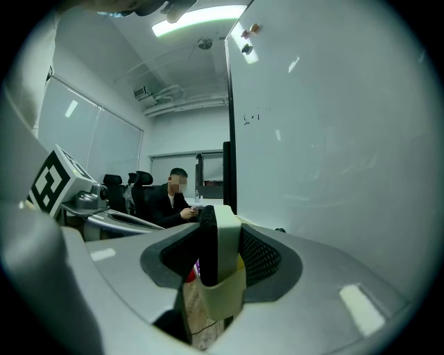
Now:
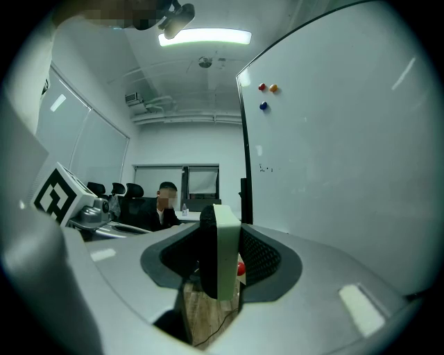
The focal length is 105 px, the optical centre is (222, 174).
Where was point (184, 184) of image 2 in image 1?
[199, 172]
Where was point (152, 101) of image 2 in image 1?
[160, 92]
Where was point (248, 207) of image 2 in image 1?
[231, 182]
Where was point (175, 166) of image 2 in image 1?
[189, 154]
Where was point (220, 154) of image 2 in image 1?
hidden
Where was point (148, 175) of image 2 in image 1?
[164, 164]
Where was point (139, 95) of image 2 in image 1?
[147, 88]
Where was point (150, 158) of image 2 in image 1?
[164, 148]
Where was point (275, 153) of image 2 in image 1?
[260, 92]
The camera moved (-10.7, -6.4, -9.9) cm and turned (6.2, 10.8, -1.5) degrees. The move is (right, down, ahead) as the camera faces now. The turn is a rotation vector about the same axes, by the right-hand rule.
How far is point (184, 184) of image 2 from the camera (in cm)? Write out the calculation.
Match in image 1: (199, 172)
Lens distortion: small
Corrected for the turn = (199, 172) rotated by (-6.2, -10.8, 1.5) degrees = (177, 183)
Parallax in x = 177 − 184 = -7 px, too small to triangulate
Estimated depth ≈ 230.0 cm
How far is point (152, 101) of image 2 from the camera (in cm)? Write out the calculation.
Match in image 1: (160, 92)
Lens distortion: too large to triangulate
Estimated depth ≈ 188.0 cm
